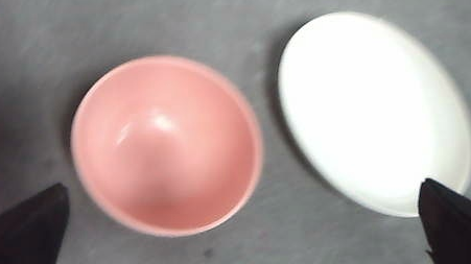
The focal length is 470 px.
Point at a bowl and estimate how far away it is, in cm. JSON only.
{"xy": [167, 135], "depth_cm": 34.9}
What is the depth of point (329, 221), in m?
0.38
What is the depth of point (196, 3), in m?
0.43
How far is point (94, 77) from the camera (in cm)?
36.2
